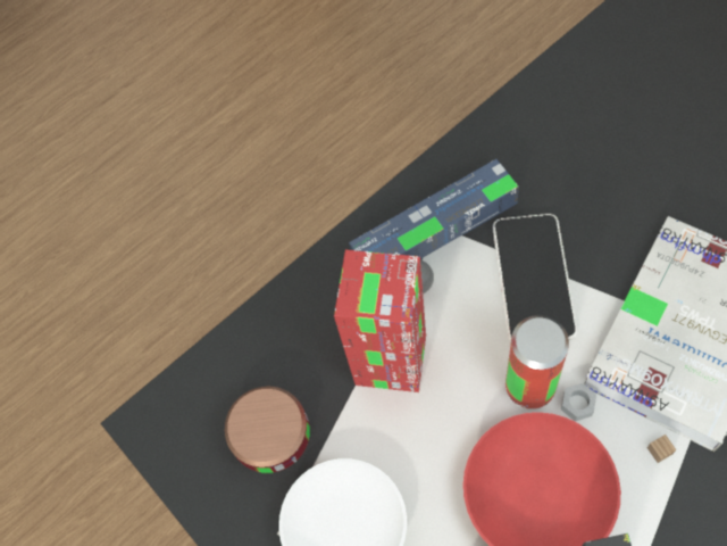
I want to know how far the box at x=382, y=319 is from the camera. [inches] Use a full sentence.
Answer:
The distance between the lens and the box at x=382, y=319 is 32.4 inches.
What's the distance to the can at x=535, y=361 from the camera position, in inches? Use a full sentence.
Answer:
From the lens, the can at x=535, y=361 is about 33.8 inches away.
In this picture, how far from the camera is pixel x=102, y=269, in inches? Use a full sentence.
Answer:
As far as I can tell, pixel x=102, y=269 is 78.6 inches from the camera.
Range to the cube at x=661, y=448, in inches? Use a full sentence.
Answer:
The cube at x=661, y=448 appears at a camera distance of 36.6 inches.
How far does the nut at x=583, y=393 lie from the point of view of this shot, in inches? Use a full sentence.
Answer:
The nut at x=583, y=393 appears at a camera distance of 38.1 inches.
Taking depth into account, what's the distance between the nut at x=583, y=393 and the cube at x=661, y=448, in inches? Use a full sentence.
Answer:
The 3D distance between the nut at x=583, y=393 and the cube at x=661, y=448 comes to 3.7 inches.
